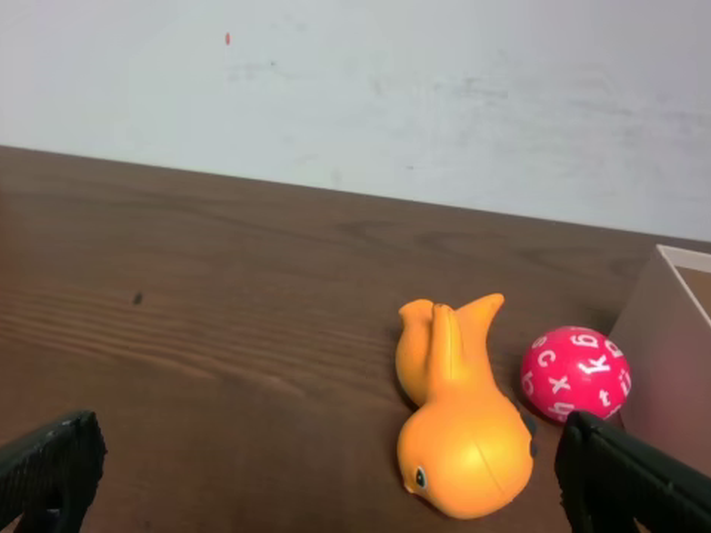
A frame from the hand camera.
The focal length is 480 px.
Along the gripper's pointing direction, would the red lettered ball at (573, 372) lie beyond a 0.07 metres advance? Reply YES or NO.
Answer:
YES
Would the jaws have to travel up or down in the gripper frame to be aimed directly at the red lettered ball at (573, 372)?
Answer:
Down
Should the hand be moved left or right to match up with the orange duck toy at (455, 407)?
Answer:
Right
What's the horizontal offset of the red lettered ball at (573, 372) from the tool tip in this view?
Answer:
Right by 0.160 metres
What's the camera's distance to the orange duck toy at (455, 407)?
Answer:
0.252 metres
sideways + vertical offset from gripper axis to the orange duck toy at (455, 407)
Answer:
Right by 0.071 metres; down by 0.105 metres
